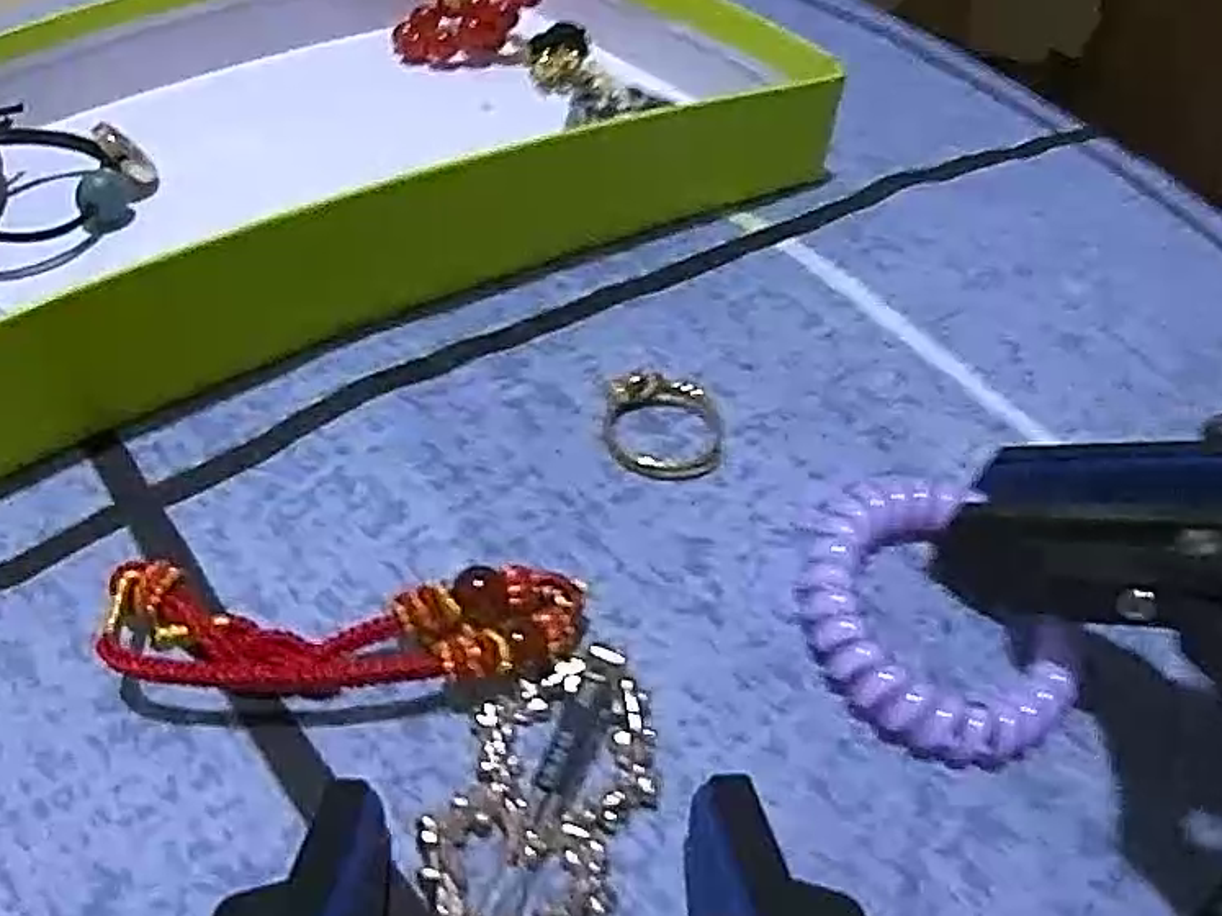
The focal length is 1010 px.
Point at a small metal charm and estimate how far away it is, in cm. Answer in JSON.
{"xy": [550, 826], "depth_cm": 12.7}
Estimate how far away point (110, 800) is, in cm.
12.7
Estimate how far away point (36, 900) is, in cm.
11.6
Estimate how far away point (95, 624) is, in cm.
14.5
